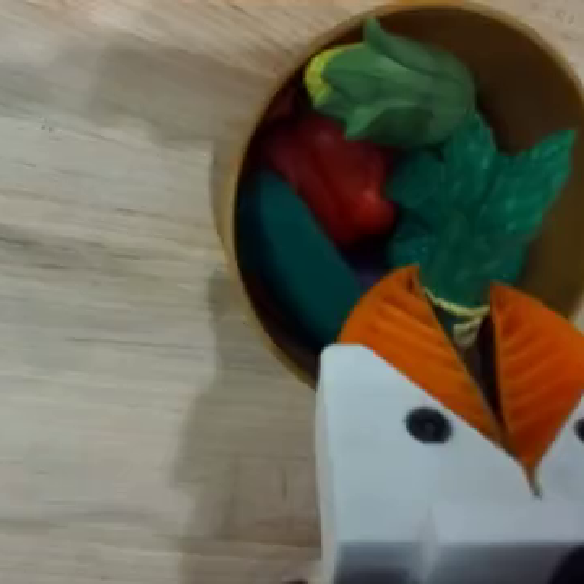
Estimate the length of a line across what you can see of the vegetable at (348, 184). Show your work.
Real size ~ 4.9 cm
Endpoints: (296, 121), (387, 231)
Apparent size = sqrt((387 - 296)**2 + (231 - 121)**2) = 143 px
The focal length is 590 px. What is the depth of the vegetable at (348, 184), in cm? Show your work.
Distance = focal length * real size / apparent size = 590 * 4.9 / 143 = 20.2 cm
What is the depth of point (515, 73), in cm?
20.6
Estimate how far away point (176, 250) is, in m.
0.271
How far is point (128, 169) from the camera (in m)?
0.261
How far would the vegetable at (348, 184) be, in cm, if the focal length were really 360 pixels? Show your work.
Distance = focal length * real size / apparent size = 360 * 4.9 / 143 = 12.3 cm
